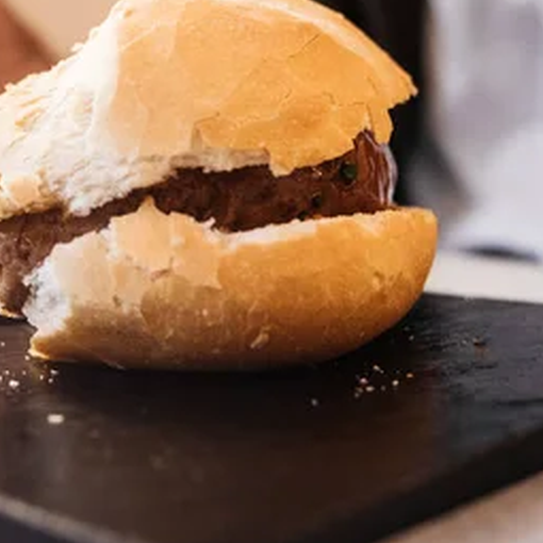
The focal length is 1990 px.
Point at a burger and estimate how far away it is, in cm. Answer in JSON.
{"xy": [196, 190], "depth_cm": 39.2}
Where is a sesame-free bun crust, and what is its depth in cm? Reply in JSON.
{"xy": [175, 103], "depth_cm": 38.4}
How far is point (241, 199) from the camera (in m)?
0.394
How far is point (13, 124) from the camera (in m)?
0.408
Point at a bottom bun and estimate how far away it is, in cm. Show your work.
Pixel: (226, 288)
Edge pixels: (26, 309), (431, 267)
Apparent size = sqrt((431 - 26)**2 + (309 - 267)**2) = 407 px
Physical size ~ 7.9 cm
Depth = focal length * physical size / apparent size = 1990 * 7.9 / 407 = 38.6 cm
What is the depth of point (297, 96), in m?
0.395
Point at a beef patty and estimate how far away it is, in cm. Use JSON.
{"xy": [194, 201], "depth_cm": 39.2}
